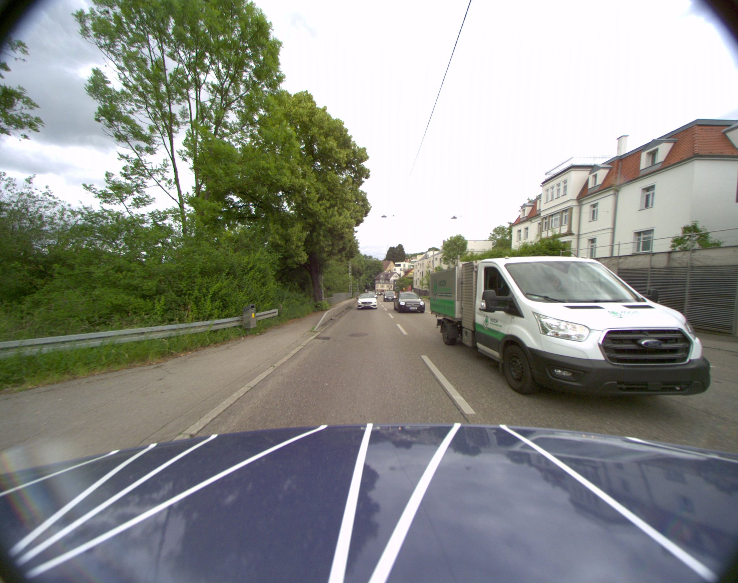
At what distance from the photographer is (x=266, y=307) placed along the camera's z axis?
38.0ft

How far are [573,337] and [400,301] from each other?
613 inches

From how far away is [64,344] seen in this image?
5.19m

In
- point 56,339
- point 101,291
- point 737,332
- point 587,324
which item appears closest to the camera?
point 587,324

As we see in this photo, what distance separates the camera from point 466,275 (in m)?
5.77

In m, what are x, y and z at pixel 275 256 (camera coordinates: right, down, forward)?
(-4.88, -1.92, 13.27)

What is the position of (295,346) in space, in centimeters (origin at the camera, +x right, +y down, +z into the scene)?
(-238, 163, 818)

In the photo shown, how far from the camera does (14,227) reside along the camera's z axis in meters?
14.0

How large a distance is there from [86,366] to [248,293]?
17.0ft

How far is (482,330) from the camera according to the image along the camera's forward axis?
15.7ft

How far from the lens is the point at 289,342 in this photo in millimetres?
8675

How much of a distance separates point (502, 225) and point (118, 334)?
8247cm

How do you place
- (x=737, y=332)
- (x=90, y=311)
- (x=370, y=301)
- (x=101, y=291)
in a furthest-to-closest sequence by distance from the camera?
(x=370, y=301) > (x=737, y=332) > (x=101, y=291) > (x=90, y=311)

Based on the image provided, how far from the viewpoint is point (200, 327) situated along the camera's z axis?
745 cm

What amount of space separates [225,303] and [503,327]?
27.5 feet

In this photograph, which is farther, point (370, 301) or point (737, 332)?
point (370, 301)

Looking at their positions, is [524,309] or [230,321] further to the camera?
[230,321]

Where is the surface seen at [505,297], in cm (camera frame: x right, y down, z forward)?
(326, 7, 625)

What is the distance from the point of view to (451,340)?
22.2ft

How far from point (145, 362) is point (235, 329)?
304cm

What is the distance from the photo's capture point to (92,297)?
24.0 ft

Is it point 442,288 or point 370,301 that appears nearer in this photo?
point 442,288

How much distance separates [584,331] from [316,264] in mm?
17931
